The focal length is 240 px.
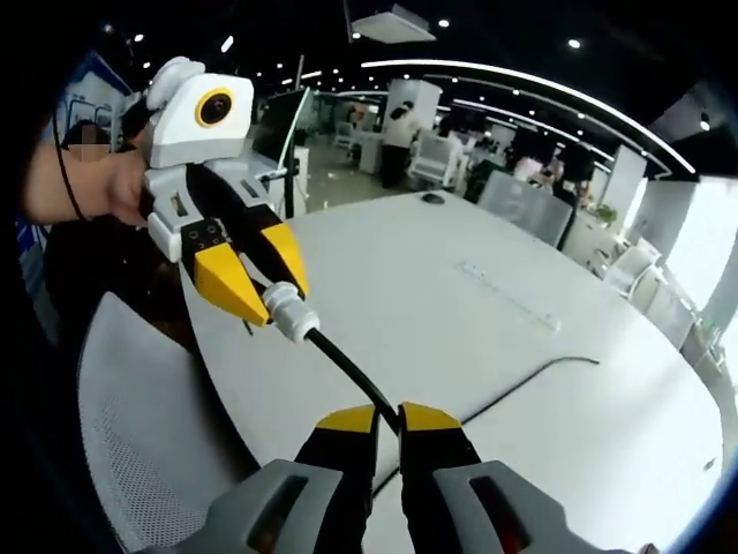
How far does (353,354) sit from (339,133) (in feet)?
15.747

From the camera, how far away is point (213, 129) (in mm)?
105

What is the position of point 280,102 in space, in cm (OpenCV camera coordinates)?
(-30.9, -57.2, 54.8)

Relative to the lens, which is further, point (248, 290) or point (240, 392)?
point (240, 392)

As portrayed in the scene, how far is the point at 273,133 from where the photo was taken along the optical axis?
0.575 metres

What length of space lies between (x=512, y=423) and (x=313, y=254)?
52.0 centimetres

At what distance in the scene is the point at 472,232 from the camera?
31.46 inches

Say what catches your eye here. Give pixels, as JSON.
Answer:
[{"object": "black cable", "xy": [347, 367]}, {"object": "white cable gland", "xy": [290, 312]}]

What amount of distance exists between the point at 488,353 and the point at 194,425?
1.551 ft

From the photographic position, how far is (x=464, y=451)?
62 millimetres

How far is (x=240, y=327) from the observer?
354 mm

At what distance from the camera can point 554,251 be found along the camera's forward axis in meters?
0.859

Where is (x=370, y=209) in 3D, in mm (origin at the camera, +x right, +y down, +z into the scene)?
(-34, -266, 810)

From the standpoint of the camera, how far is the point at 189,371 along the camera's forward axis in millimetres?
281

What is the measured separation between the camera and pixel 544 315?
0.492 meters

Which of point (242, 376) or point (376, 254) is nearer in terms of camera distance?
point (242, 376)

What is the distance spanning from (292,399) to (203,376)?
16.4cm

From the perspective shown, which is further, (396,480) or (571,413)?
(571,413)
